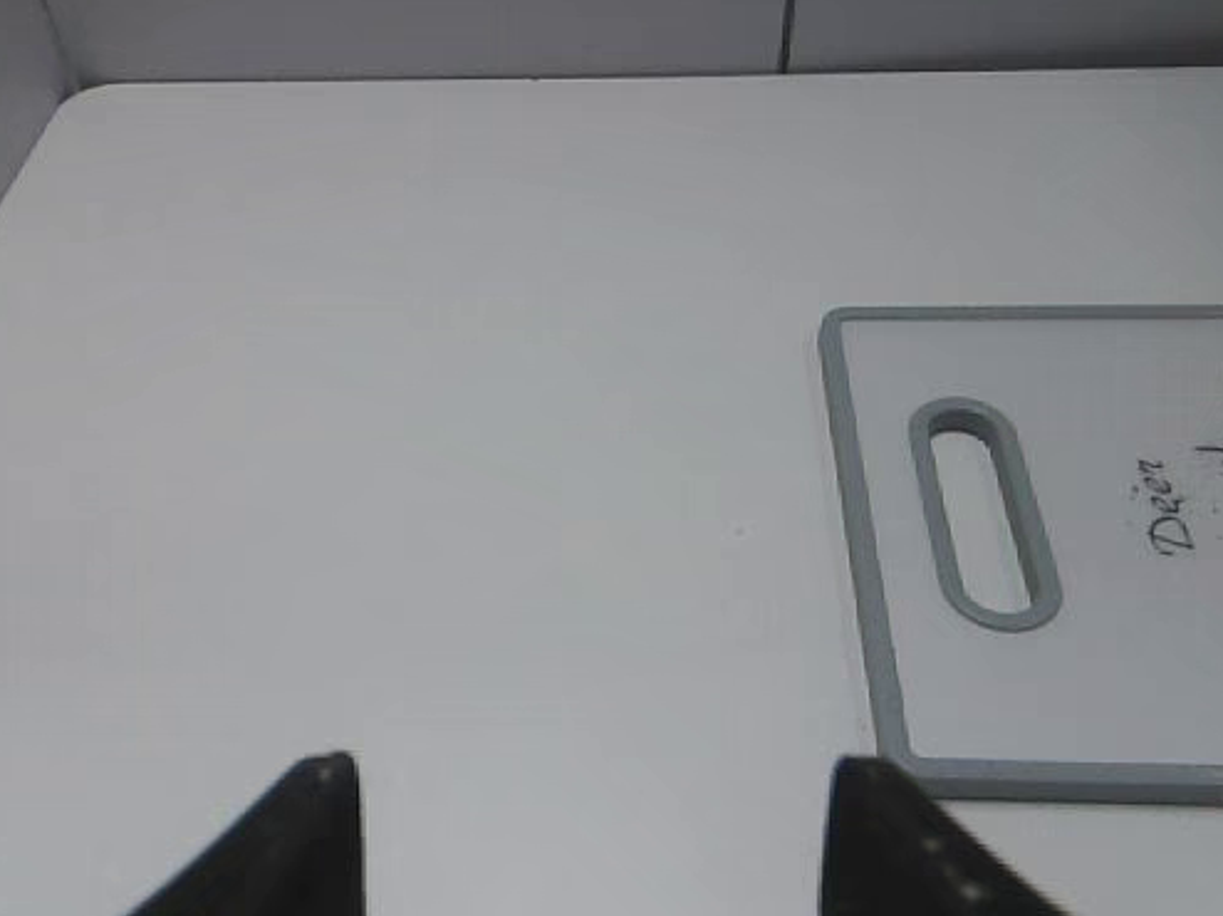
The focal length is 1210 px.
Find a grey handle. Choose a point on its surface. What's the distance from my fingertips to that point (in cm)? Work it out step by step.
Where the fingertips would meet: pixel (591, 850), depth ≈ 12.0 cm
Grey handle: pixel (971, 417), depth ≈ 47.6 cm
Ahead = object depth - fingertip depth = 47.6 - 12.0 = 35.6 cm
Right of the fingertips ≈ 15.5 cm
Down from the fingertips ≈ -7.3 cm
Total distance = √(ahead² + right² + down²) = √(35.6² + 15.5² + (-7.3)²) = 39.5 cm
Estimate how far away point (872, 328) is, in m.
0.511
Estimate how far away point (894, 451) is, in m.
0.465
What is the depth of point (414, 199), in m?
0.600
